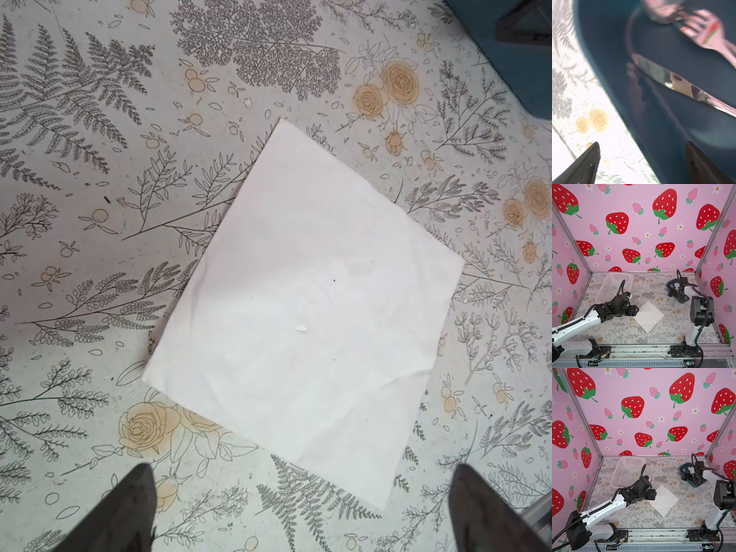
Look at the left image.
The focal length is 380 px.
The distance between the lens and the napkin @ column 305, row 313 is 10.7 inches.
